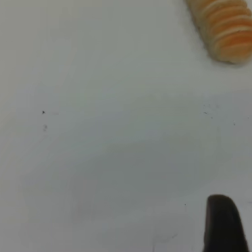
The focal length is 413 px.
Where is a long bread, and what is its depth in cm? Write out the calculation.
Pixel: (221, 12)
Edges: (195, 27), (245, 2)
Apparent size = √((245 - 195)² + (27 - 2)²) = 56 px
Real size ≈ 6.7 cm
Depth = focal length × real size / apparent size = 413 × 6.7 / 56 = 49.4 cm
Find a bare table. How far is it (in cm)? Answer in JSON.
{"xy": [98, 166], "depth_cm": 45.9}
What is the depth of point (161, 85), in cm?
50.2
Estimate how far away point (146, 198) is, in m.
0.44
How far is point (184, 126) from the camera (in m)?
0.47
